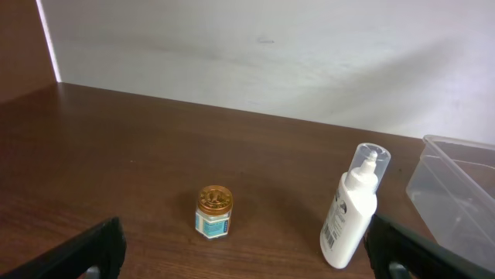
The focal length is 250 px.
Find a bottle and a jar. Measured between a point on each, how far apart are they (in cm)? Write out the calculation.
Bottle: pixel (353, 208), depth: about 23.1 cm
Jar: pixel (215, 201), depth: about 27.6 cm
Offset across the image: about 13.3 cm
Depth offset = 27.6 - 23.1 = 4.5 cm
Distance = sqrt(offset across the image^2 + depth offset^2) = sqrt(13.3^2 + 4.5^2) = 14.0 cm
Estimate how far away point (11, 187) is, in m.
0.327
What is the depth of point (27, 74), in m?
0.593
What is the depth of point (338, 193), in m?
0.257
